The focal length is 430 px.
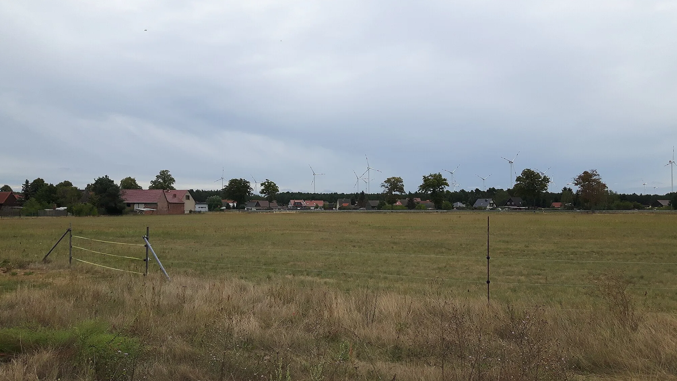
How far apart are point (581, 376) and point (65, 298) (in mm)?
9128

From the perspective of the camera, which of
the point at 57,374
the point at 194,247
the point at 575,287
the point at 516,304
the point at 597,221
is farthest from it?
the point at 597,221

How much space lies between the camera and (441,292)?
1205 centimetres

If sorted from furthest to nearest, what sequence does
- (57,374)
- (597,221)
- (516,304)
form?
(597,221), (516,304), (57,374)

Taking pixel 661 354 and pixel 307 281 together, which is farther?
pixel 307 281

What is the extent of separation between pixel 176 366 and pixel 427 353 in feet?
10.7

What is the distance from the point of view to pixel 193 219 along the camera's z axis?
237 ft

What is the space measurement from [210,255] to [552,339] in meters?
18.7

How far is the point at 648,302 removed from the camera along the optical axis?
11.3 meters

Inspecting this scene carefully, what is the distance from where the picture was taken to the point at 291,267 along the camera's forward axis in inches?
710

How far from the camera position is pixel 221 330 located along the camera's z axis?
6427 mm

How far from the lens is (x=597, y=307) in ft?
30.0

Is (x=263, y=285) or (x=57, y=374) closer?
(x=57, y=374)

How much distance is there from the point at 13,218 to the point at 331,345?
83.0 m

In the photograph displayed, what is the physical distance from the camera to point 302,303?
28.6 feet

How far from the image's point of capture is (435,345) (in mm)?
6092

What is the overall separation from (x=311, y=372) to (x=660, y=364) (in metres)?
4.44

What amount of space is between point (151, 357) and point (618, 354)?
607cm

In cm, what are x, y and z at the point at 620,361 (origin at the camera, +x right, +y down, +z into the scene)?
(363, 220, 555)

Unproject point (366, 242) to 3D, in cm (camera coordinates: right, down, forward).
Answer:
(196, 362, 3023)

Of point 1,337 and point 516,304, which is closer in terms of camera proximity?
point 1,337

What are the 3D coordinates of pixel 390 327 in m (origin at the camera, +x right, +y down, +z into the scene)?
(0.82, 2.19, 6.89)

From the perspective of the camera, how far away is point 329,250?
25.1 meters
